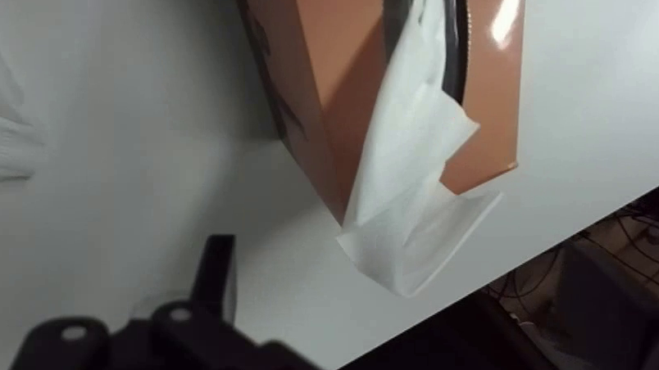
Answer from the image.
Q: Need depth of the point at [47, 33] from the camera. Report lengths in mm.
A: 328 mm
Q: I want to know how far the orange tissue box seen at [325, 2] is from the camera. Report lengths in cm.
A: 25.5 cm
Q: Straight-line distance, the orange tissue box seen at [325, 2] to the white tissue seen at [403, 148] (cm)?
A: 7.1 cm
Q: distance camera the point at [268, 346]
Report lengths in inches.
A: 3.8 in
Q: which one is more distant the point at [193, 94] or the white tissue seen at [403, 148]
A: the point at [193, 94]
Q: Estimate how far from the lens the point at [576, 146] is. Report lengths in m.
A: 0.612 m
